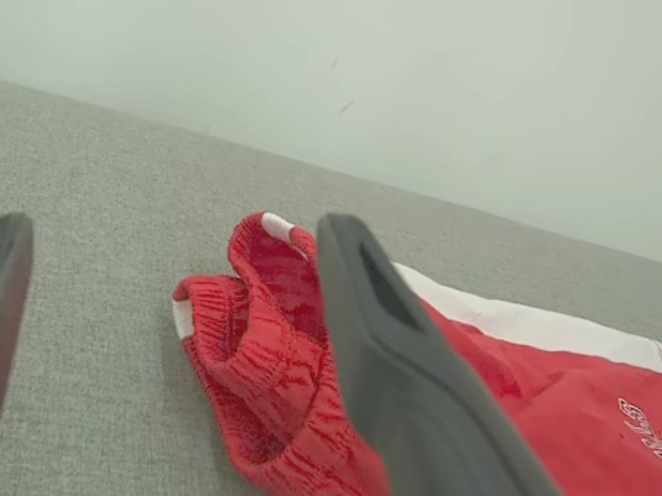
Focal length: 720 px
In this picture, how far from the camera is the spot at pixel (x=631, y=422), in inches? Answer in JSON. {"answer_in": 14.9}
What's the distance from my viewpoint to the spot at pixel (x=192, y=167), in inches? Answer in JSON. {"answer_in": 15.9}
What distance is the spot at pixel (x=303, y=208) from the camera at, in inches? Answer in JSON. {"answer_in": 16.6}
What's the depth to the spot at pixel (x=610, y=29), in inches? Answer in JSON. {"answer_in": 27.9}
